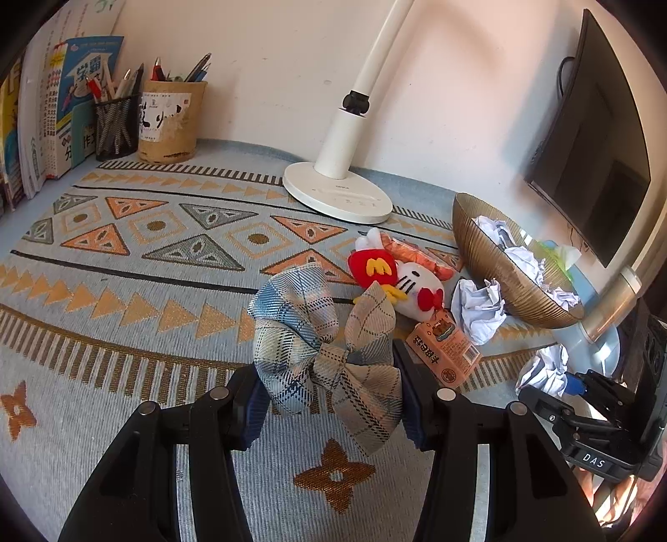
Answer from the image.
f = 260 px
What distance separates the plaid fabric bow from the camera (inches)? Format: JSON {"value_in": 3.4}
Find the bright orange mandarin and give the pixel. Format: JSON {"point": null}
